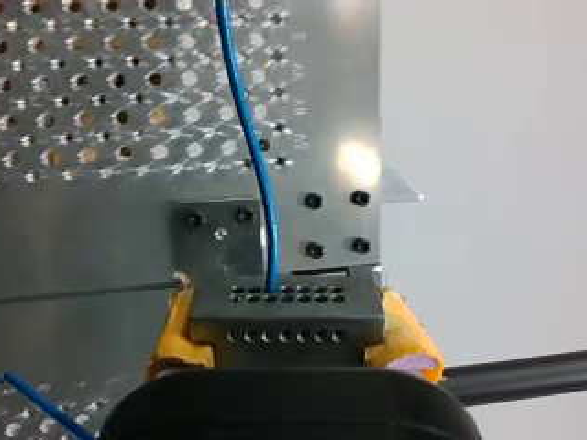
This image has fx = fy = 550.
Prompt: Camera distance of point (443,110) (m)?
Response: about 0.372 m

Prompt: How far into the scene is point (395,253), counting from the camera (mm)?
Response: about 387 mm

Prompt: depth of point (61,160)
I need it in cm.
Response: about 30.9 cm

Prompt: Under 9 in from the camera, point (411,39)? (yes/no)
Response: no

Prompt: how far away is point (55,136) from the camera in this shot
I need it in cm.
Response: about 30.7 cm

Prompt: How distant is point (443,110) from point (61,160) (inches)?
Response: about 9.5 in

